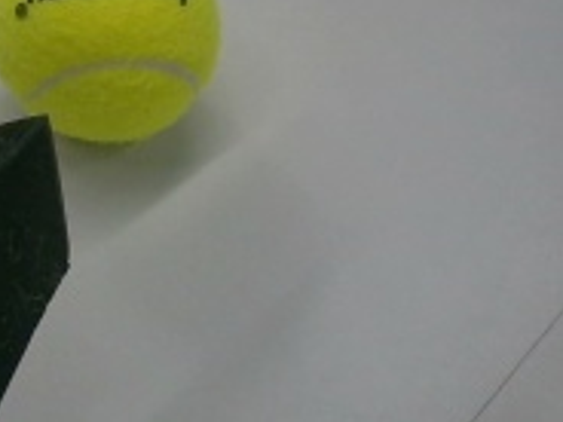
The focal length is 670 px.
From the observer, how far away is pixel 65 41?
0.545 ft

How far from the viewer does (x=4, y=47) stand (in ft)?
0.57

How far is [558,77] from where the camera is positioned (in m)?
0.27

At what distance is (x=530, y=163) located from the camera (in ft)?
0.80

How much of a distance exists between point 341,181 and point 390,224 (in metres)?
0.02

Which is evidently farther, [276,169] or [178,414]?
[276,169]

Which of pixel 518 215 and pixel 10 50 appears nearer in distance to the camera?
pixel 10 50

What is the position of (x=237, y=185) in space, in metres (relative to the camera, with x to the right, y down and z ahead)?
(-0.014, -0.008, 0.215)

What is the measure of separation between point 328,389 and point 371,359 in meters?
0.02

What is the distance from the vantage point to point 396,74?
25.2 cm

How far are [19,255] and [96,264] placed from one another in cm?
10.8

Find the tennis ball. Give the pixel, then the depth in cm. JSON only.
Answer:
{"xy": [102, 19], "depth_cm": 16.5}

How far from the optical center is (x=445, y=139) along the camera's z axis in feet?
0.79

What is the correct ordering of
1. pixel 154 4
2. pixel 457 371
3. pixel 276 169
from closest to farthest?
pixel 154 4, pixel 457 371, pixel 276 169

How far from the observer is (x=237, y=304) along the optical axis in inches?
7.66

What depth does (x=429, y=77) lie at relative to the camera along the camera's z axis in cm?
25.5

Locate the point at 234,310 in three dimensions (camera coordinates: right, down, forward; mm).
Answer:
(-14, 29, 193)

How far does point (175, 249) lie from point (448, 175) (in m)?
0.10
